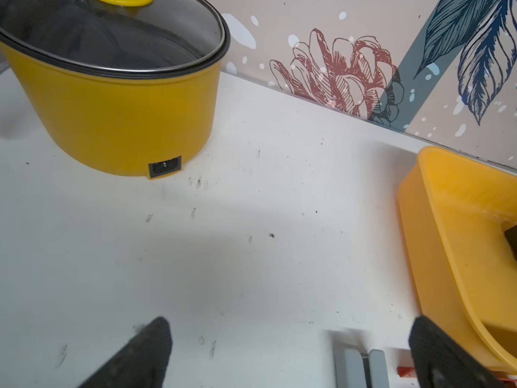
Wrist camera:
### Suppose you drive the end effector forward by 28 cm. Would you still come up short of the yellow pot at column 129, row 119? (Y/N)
N

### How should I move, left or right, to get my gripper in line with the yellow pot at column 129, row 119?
Left

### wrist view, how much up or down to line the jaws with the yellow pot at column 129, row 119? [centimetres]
4.4 cm up

